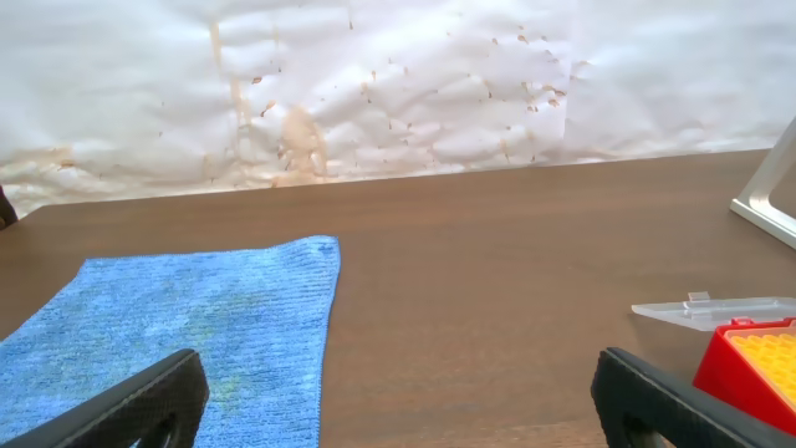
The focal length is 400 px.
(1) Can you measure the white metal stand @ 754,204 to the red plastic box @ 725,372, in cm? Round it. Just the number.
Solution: 31
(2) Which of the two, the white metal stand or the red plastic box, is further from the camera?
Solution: white metal stand
